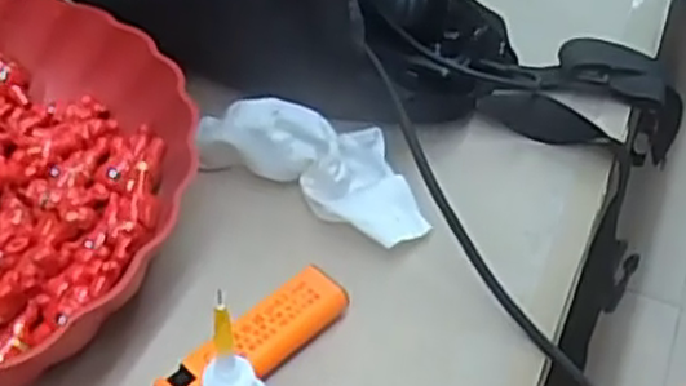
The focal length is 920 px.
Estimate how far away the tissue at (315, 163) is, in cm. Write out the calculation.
Edge pixels: (199, 122), (431, 226)
True size ~ 11.8 cm
Apparent size = sqrt((431 - 199)**2 + (226 - 122)**2) = 254 px
Distance from the camera = focal length * true size / apparent size = 920 * 11.8 / 254 = 42.7 cm
